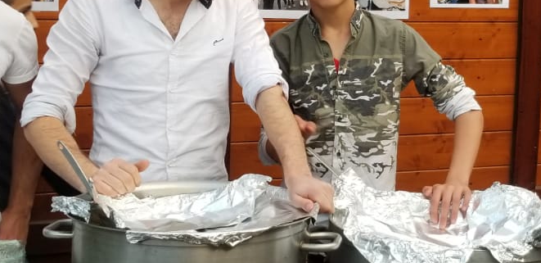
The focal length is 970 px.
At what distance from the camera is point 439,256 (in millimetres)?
1840

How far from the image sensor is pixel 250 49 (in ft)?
8.17

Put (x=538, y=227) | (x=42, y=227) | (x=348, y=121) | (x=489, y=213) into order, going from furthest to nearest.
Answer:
(x=42, y=227), (x=348, y=121), (x=489, y=213), (x=538, y=227)

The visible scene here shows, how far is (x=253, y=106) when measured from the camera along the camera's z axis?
96.8 inches

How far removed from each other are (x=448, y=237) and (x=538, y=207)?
9.3 inches

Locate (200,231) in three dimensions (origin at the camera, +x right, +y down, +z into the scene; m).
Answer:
(-0.13, 0.18, 1.80)

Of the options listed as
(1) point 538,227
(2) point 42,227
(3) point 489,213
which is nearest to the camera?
(1) point 538,227

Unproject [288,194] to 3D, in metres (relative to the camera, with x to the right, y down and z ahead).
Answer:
(0.04, 0.14, 2.14)

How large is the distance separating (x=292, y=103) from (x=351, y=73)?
193mm

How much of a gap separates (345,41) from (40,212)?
4.87 feet

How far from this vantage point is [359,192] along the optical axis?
225cm

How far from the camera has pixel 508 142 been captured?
165 inches

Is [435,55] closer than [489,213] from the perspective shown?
No

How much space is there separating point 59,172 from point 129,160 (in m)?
0.28

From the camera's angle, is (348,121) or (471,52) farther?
(471,52)

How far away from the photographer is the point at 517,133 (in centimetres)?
416

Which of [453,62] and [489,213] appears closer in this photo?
[489,213]

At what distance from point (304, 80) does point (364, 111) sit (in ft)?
0.63

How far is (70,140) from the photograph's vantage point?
223 centimetres

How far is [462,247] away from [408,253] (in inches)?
4.1

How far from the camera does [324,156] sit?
2789 millimetres

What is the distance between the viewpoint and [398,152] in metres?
4.10

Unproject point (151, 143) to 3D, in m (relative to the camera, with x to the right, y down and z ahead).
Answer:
(-0.29, 0.03, 2.47)
